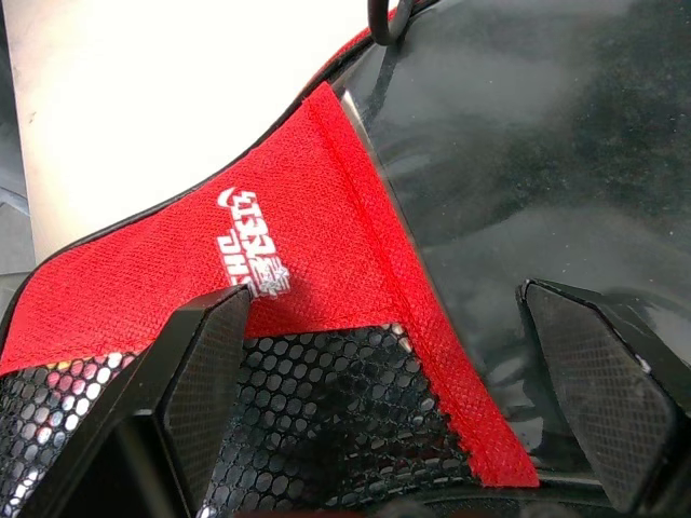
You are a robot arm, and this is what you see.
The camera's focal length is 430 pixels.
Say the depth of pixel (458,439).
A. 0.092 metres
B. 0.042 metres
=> A
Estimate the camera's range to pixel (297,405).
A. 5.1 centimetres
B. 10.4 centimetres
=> B
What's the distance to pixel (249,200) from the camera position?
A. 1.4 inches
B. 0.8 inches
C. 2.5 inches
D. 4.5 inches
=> D
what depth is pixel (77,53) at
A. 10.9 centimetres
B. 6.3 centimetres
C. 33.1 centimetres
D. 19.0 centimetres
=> D
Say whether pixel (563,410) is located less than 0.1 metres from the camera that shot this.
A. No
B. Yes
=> B
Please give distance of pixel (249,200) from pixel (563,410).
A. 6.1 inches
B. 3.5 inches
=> B
